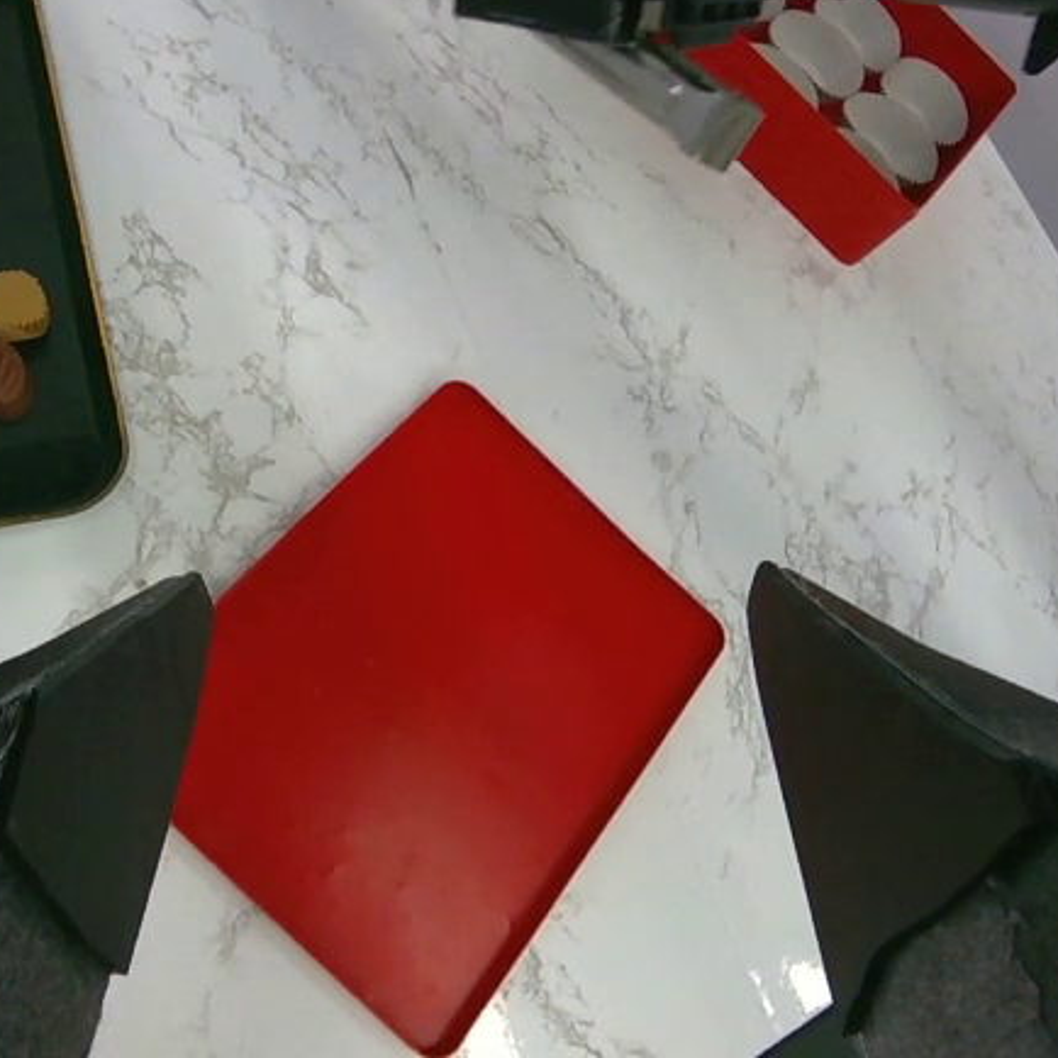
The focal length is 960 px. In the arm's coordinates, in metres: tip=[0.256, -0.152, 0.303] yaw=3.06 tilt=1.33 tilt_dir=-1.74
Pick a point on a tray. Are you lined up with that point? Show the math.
Tray: pixel (457, 661)
Where the gripper would land if it went straight down: (251, 794)
Gap right in the picture: about 0.089 m
Gap up in the picture: about 0.062 m
Picture right, in the arm's axes = (cos(yaw), sin(yaw)) = (cos(3.06), sin(3.06)) = (-0.997, 0.082)
Picture up, in the arm's axes = (-sin(yaw), cos(yaw)) = (-0.082, -0.997)
Move = gap right * picture right + gap up * picture up = 0.089 * (-0.997, 0.082) + 0.062 * (-0.082, -0.997) = (-0.094, -0.055) m
Goal = tip + move = (0.256, -0.152) + (-0.094, -0.055) = (0.162, -0.207) m
Length of the move = sqrt((-0.094)^2 + (-0.055)^2) = 0.109 m
Lined up (within 0.02 m)? 0.109 >= 0.02, so no
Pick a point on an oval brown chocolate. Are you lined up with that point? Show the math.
Oval brown chocolate: pixel (1, 381)
Where the gripper would land if it went straight down: (251, 794)
Gap right in the picture: about -0.124 m
Gap up in the picture: about 0.162 m
Picture right, in the arm's axes = (cos(yaw), sin(yaw)) = (cos(3.06), sin(3.06)) = (-0.997, 0.082)
Picture up, in the arm's axes = (-sin(yaw), cos(yaw)) = (-0.082, -0.997)
Move = gap right * picture right + gap up * picture up = -0.124 * (-0.997, 0.082) + 0.162 * (-0.082, -0.997) = (0.110, -0.172) m
Goal = tip + move = (0.256, -0.152) + (0.110, -0.172) = (0.366, -0.324) m
Length of the move = sqrt(0.110^2 + (-0.172)^2) = 0.204 m
Lined up (within 0.02 m)? 0.204 >= 0.02, so no
